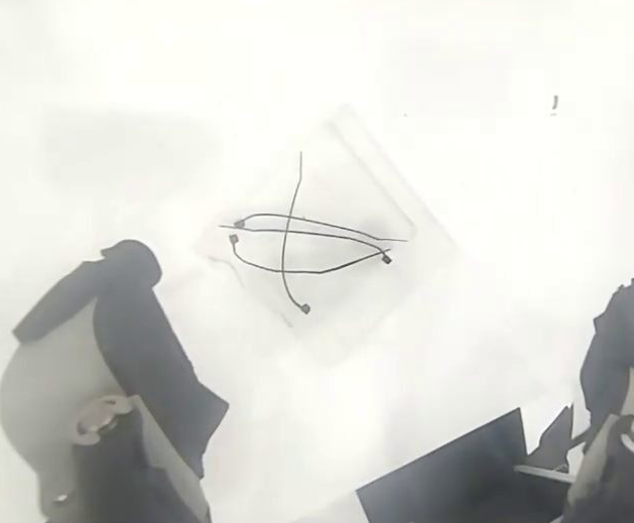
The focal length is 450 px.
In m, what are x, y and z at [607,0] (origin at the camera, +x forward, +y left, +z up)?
(0.247, -0.175, 0.156)

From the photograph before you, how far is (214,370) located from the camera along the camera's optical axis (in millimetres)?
261

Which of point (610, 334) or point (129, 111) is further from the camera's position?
point (129, 111)

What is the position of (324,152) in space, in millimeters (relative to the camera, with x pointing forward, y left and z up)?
(241, -7, 57)

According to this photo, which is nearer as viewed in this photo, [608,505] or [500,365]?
[608,505]

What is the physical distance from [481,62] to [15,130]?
0.742 feet

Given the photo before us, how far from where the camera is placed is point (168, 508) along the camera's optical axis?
0.07m

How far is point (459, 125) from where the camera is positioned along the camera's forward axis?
250mm

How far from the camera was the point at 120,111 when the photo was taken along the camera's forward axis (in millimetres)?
221

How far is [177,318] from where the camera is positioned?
25.0 cm

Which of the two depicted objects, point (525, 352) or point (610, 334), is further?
point (525, 352)

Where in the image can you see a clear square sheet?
[359,318]

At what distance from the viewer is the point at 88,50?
0.21 meters

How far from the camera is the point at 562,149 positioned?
0.876 feet

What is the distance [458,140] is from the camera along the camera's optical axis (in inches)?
9.95

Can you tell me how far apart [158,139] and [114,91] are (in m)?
0.03

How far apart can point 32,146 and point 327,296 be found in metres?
0.15

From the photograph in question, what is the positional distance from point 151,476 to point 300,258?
18.1 cm
